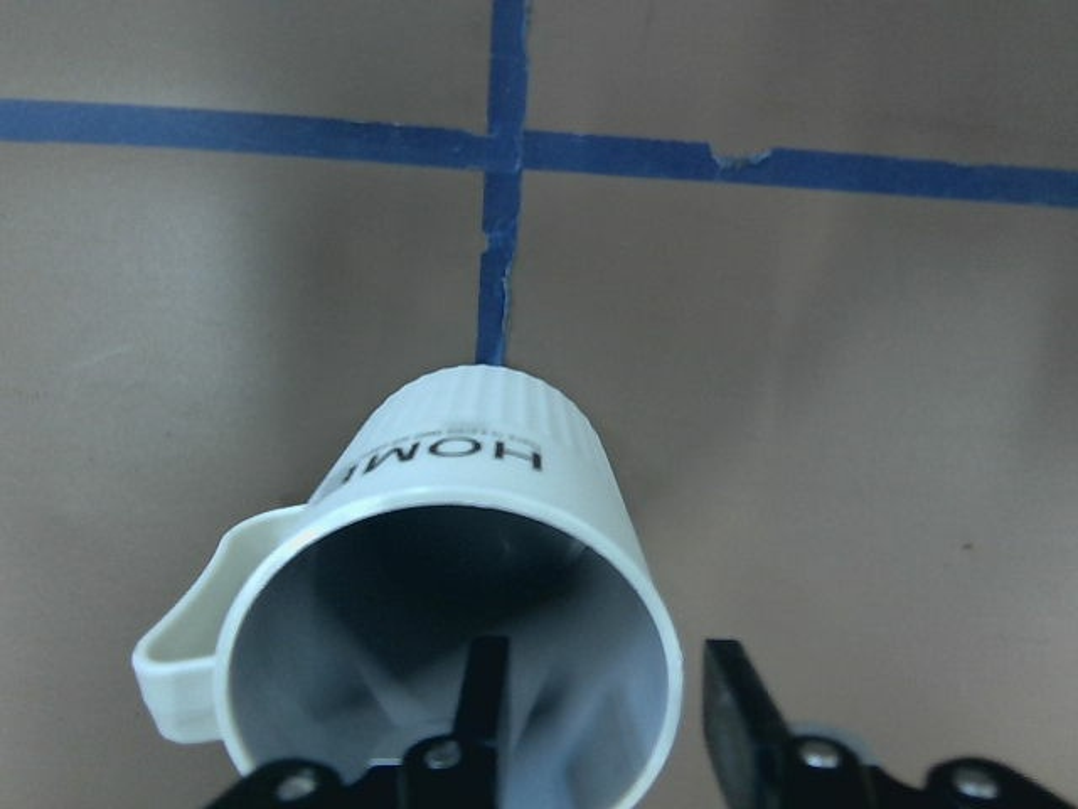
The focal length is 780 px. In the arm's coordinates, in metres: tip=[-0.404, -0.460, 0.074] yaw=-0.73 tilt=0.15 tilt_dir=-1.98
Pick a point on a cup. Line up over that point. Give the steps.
Cup: pixel (469, 518)
Where the gripper would land: (602, 680)
Gap right in the image ~ -0.031 m
Gap up in the image ~ 0.008 m
Image right, in the arm's axes = (cos(yaw), sin(yaw)) = (cos(-0.73), sin(-0.73)) = (0.745, -0.667)
Image up, in the arm's axes = (-sin(yaw), cos(yaw)) = (0.667, 0.745)
Move = gap right * image right + gap up * image up = -0.031 * (0.745, -0.667) + 0.008 * (0.667, 0.745) = (-0.018, 0.027) m
Target = tip + move = (-0.404, -0.460) + (-0.018, 0.027) = (-0.422, -0.433) m
Length of the move = sqrt((-0.018)**2 + 0.027**2) = 0.032 m
Lined up before the move (within 0.02 m)? 0.032 >= 0.02, so no
